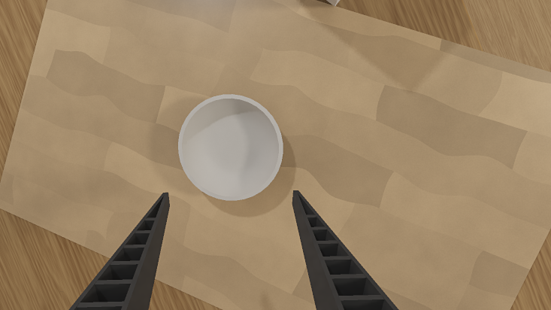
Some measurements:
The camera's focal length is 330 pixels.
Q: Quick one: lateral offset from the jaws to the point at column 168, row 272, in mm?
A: Left: 54 mm.
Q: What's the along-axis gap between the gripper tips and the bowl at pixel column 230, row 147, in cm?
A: 9.3 cm.
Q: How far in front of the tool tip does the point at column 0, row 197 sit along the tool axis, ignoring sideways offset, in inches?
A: 4.7 in.
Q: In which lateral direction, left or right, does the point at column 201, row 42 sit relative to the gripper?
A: Left.
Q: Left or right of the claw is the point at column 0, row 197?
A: Left.
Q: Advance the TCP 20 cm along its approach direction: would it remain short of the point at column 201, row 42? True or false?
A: False.
